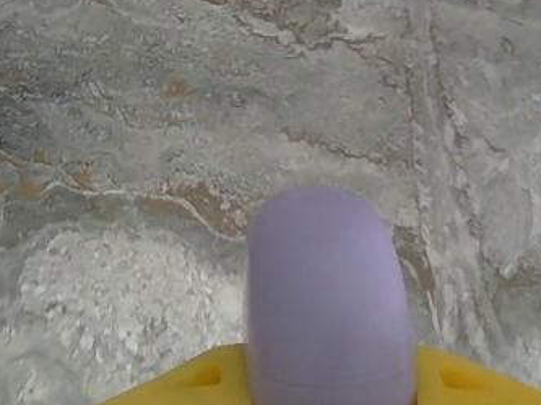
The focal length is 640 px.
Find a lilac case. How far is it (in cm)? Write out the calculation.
Location: (332, 278)
Opposite edges: (247, 361), (415, 361)
Apparent size = 415 - 247 = 168 px
Physical size ≈ 1.9 cm
Depth = focal length × physical size / apparent size = 640 × 1.9 / 168 = 7.2 cm
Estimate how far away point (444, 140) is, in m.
0.314
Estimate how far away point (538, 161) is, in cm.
36.7
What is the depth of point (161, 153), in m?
0.209
